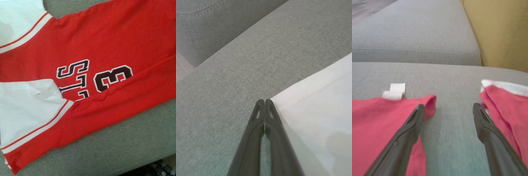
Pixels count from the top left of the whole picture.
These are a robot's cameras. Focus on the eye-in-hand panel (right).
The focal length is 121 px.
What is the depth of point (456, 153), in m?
0.14
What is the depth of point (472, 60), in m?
0.43
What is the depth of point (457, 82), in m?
0.24
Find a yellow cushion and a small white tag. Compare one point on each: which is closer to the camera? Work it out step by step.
Yellow cushion: pixel (522, 31), depth ≈ 33.3 cm
Small white tag: pixel (395, 89), depth ≈ 20.6 cm
Comparison: 20.6 < 33.3
Closer: small white tag
